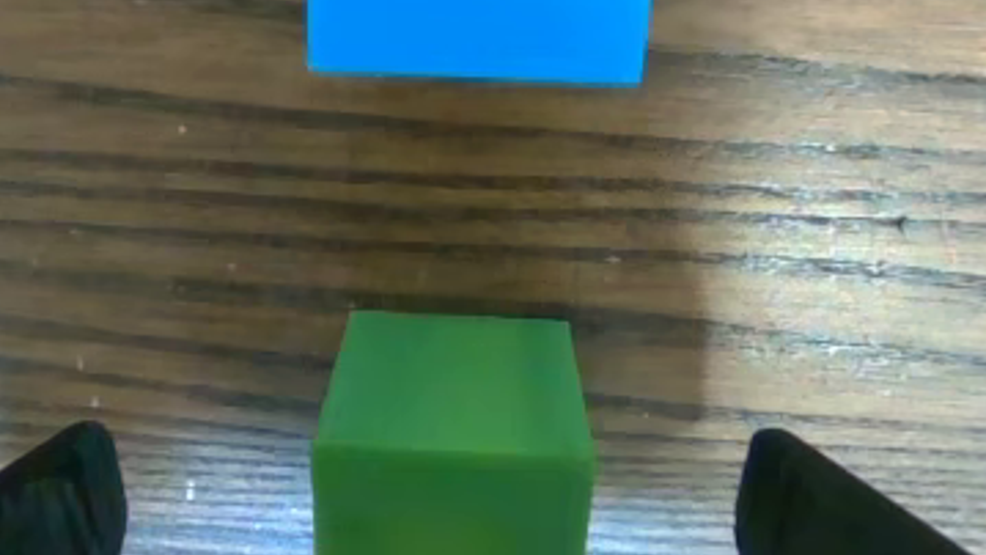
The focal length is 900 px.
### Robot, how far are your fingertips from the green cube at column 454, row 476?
0.020 m

